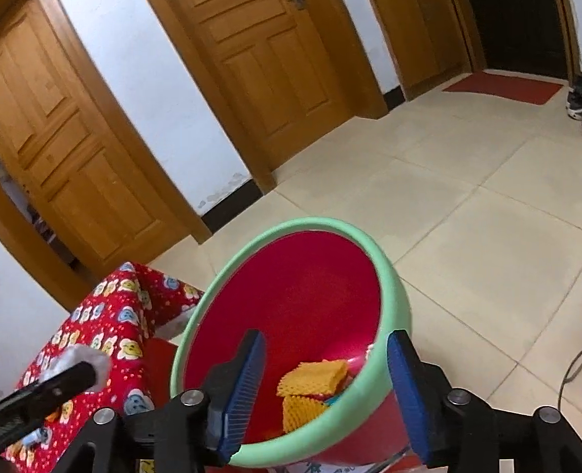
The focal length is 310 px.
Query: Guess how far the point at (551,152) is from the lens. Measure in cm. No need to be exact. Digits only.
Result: 93
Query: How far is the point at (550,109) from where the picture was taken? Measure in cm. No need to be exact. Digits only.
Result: 114
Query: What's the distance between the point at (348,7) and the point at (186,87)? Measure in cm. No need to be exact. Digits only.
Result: 104
